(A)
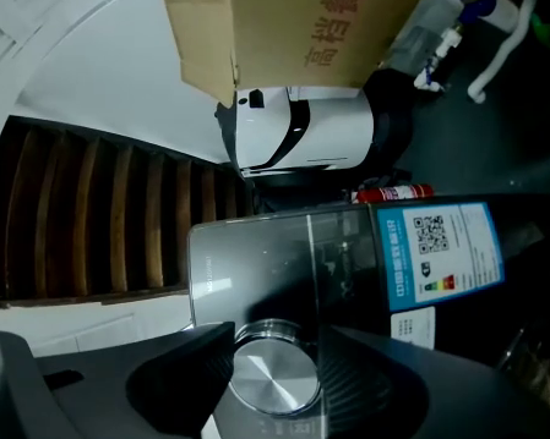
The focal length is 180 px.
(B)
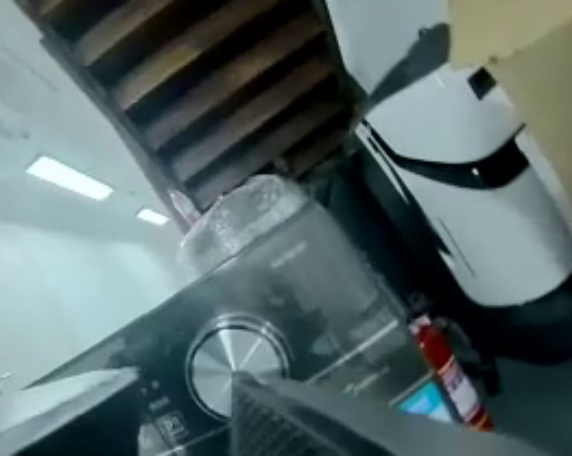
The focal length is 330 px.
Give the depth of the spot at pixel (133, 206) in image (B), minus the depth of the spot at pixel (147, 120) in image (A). 2891 mm
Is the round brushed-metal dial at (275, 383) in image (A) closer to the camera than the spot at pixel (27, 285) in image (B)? yep
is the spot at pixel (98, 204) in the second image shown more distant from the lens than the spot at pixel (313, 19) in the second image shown yep
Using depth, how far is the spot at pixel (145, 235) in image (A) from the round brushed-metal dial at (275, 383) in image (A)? 1617 mm
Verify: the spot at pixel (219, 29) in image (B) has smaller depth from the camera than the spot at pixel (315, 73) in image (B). yep
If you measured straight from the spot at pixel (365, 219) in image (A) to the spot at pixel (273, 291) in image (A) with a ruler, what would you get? 75 mm
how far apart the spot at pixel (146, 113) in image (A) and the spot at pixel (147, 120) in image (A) 75 mm
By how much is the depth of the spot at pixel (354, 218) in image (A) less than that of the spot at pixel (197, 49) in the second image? 1276 mm
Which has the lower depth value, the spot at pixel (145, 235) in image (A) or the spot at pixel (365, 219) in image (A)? the spot at pixel (365, 219) in image (A)
